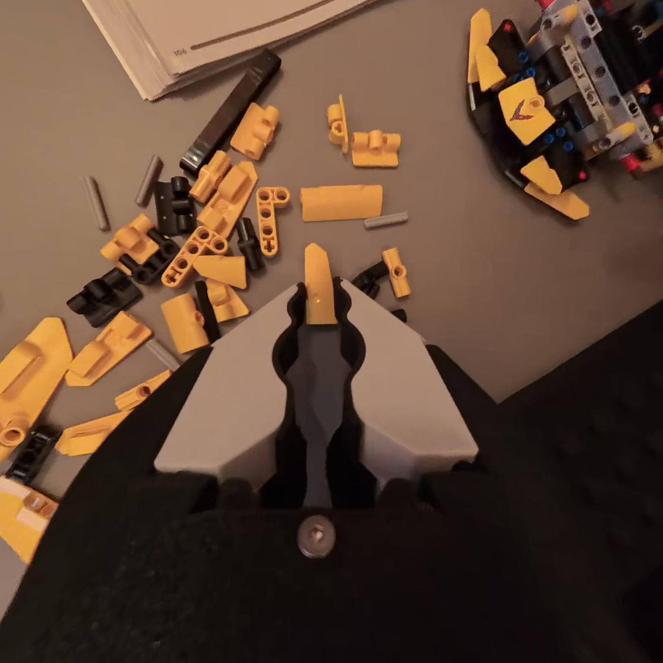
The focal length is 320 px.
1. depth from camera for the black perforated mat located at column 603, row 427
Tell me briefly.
The black perforated mat located at column 603, row 427 sits 166 millimeters from the camera.
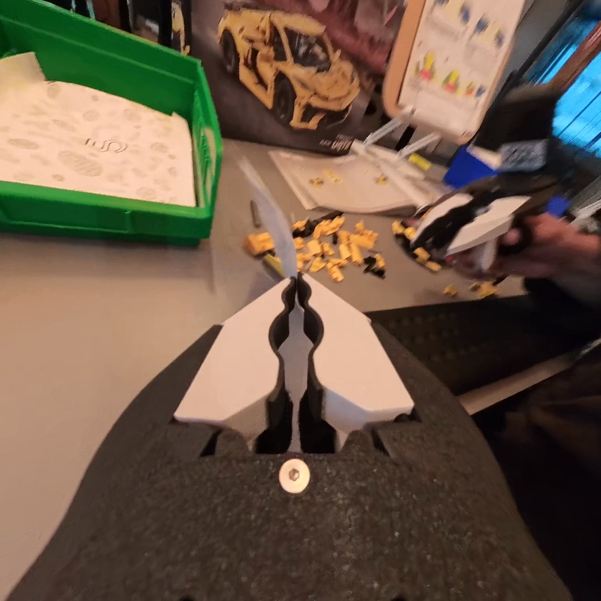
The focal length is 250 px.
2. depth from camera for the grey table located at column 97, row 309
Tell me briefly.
The grey table located at column 97, row 309 sits 191 millimeters from the camera.
